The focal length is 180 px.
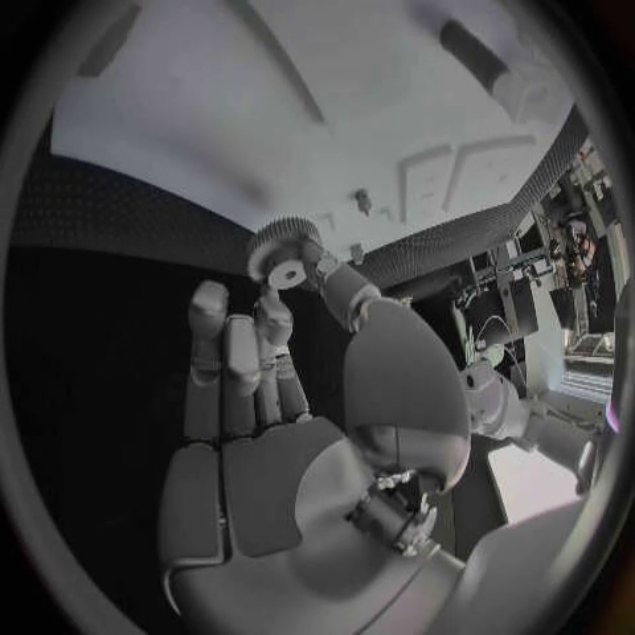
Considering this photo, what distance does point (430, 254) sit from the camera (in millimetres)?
398

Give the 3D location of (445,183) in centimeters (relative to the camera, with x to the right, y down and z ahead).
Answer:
(14.9, -12.0, 14.5)

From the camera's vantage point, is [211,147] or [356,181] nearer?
[211,147]

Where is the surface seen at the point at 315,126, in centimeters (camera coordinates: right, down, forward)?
(0.2, -10.0, 9.1)

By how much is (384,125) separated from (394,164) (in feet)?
0.149

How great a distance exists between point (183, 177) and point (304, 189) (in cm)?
10.2

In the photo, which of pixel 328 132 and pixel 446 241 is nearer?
pixel 328 132

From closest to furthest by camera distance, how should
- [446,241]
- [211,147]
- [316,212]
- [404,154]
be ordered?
[211,147] < [404,154] < [316,212] < [446,241]

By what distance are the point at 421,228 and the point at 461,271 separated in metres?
1.319

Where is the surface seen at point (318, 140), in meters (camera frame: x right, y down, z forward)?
(0.004, -0.099, 0.102)

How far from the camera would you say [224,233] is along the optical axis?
17.5 cm

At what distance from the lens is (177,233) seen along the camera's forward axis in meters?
0.146

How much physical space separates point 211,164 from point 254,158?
3.1 cm

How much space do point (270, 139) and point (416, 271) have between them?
58.5cm

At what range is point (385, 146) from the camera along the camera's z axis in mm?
109

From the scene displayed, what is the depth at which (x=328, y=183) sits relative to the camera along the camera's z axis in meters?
0.144

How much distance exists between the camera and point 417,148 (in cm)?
11.0

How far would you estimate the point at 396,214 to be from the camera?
0.688 ft

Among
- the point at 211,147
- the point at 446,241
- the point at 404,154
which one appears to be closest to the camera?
the point at 211,147

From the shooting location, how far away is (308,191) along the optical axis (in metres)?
0.148

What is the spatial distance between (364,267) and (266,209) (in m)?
0.293

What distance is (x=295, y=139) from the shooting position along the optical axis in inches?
3.86
